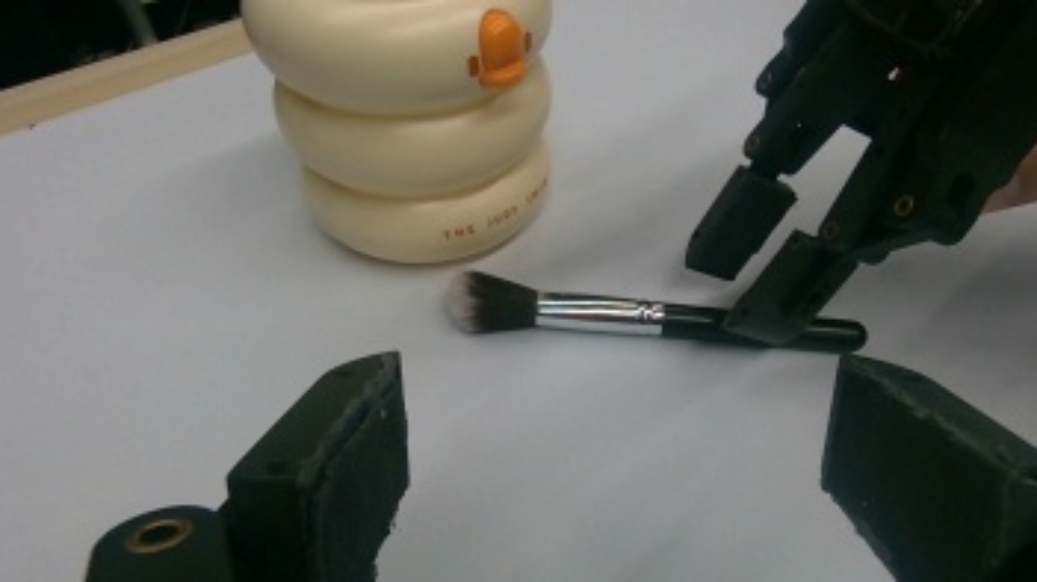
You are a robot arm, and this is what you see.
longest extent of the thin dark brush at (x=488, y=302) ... 3.2 cm
